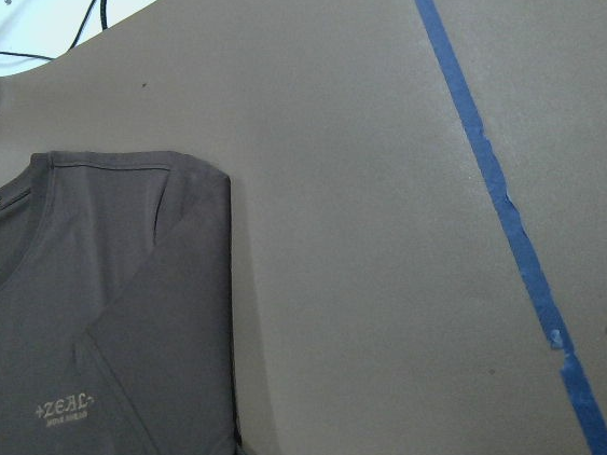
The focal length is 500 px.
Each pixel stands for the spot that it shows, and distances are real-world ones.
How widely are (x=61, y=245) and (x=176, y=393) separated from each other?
0.157 metres

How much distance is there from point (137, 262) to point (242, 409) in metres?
0.129

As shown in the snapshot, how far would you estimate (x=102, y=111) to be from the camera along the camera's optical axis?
1.329 ft

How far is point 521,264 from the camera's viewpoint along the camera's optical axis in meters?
0.257

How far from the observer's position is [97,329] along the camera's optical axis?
1.119 ft

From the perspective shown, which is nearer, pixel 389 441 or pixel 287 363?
pixel 389 441

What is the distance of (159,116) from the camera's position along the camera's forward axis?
38.1 centimetres

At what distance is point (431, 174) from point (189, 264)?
0.535 feet

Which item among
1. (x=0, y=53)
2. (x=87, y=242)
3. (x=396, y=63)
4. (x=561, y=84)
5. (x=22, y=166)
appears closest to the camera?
(x=561, y=84)

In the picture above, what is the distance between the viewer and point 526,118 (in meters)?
0.279

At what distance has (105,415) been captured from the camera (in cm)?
31.9

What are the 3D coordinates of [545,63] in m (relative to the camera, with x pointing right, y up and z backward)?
(0.135, 0.092, -0.285)

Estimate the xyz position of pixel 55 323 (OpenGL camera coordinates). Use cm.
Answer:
(-18.0, -7.0, -35.7)

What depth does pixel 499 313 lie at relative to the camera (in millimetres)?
254

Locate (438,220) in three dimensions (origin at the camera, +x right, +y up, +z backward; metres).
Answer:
(0.075, 0.004, -0.279)

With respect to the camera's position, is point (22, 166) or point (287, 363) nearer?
point (287, 363)

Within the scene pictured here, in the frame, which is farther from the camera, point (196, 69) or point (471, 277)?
point (196, 69)

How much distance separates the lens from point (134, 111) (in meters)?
0.392

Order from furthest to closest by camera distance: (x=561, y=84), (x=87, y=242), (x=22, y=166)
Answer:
(x=22, y=166) → (x=87, y=242) → (x=561, y=84)

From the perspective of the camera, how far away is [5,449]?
340mm

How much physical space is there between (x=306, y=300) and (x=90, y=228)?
18.7 centimetres

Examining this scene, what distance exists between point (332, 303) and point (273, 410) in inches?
2.72

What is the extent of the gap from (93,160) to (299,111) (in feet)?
0.574
